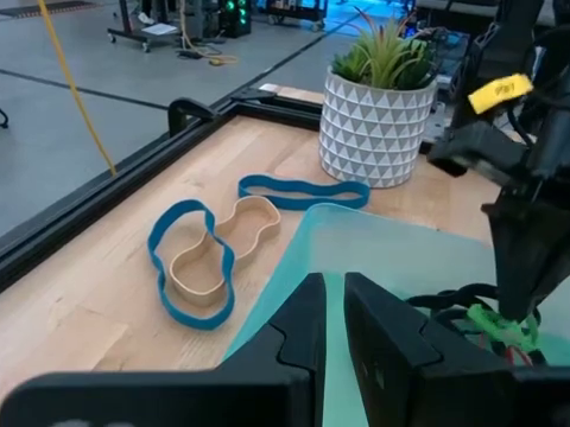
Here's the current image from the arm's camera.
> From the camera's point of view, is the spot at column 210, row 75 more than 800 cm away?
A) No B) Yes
A) No
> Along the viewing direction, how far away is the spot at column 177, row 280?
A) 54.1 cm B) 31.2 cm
B) 31.2 cm
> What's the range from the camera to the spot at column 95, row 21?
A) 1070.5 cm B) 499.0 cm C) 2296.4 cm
B) 499.0 cm
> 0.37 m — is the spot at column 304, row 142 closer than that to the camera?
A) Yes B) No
B) No
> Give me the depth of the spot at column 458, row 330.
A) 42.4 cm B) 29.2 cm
B) 29.2 cm
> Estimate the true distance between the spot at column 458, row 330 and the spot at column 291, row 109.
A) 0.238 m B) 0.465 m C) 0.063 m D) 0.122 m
B) 0.465 m
